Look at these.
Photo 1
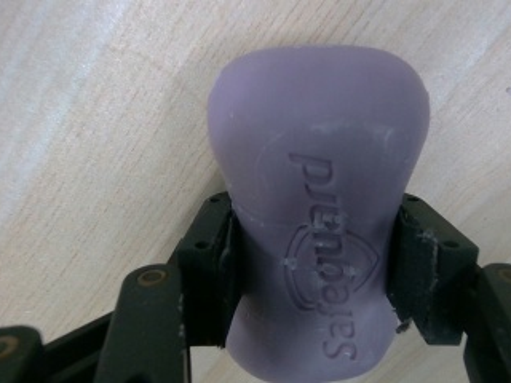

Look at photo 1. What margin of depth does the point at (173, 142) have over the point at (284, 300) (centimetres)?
approximately 2.0 cm
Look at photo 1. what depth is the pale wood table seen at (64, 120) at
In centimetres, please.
approximately 9.9 cm
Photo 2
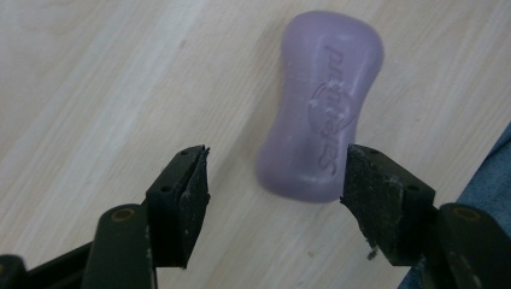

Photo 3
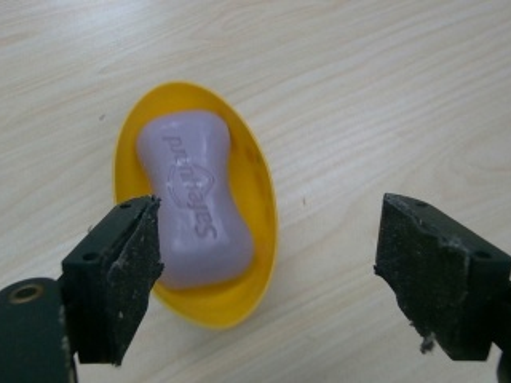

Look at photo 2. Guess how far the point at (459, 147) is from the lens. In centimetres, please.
approximately 16.5 cm
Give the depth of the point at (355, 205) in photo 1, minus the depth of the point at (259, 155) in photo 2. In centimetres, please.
-7.2 cm
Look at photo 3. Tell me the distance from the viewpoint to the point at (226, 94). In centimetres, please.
approximately 24.6 cm
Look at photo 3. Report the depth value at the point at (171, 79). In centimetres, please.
approximately 24.7 cm
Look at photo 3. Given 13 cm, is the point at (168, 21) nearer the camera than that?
no
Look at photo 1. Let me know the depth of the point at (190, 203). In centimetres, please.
approximately 10.9 cm
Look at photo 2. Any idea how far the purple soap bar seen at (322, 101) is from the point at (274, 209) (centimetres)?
approximately 7.1 cm
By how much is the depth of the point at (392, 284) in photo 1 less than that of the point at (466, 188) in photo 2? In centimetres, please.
8.9 cm
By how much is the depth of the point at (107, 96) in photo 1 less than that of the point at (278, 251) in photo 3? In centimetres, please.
12.0 cm
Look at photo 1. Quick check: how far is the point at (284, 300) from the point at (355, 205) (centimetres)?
approximately 2.8 cm
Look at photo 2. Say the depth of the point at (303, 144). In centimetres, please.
approximately 13.2 cm
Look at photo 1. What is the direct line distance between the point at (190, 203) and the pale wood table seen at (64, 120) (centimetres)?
approximately 4.1 cm
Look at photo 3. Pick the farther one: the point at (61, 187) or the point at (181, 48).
the point at (181, 48)
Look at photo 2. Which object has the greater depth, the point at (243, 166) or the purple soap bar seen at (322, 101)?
the point at (243, 166)
